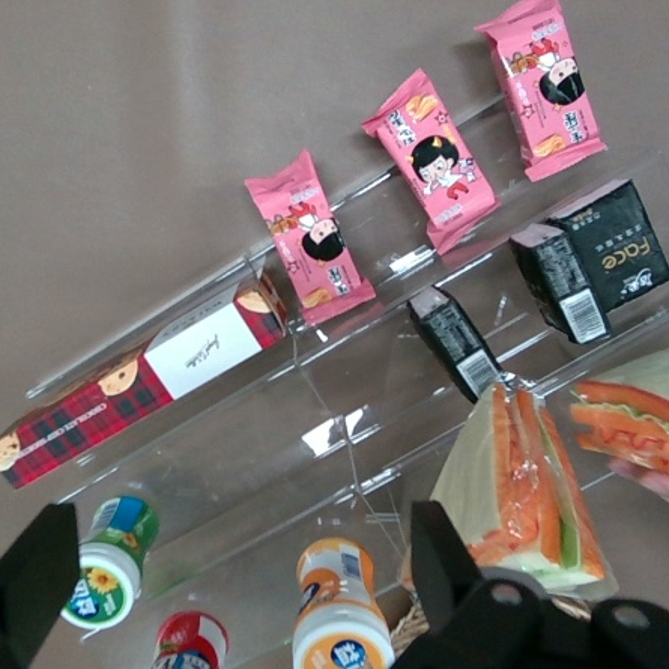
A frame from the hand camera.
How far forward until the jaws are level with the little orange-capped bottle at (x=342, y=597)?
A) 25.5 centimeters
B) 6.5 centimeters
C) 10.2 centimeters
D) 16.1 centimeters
D
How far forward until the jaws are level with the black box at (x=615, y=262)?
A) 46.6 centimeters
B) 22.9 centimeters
B
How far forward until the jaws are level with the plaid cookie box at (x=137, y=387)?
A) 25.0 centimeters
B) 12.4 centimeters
A
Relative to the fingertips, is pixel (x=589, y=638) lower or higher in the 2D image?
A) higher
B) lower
B
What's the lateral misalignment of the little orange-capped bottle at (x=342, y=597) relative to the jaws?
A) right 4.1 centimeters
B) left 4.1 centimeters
A
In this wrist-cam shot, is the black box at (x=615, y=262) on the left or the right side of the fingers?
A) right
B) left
A
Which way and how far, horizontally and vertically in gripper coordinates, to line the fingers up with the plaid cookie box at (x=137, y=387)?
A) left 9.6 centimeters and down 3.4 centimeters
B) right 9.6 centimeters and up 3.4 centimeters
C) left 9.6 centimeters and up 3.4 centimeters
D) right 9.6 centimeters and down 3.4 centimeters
A
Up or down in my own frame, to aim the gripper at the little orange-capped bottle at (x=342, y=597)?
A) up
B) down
B
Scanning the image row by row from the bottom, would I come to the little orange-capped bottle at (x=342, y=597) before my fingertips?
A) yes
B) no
A
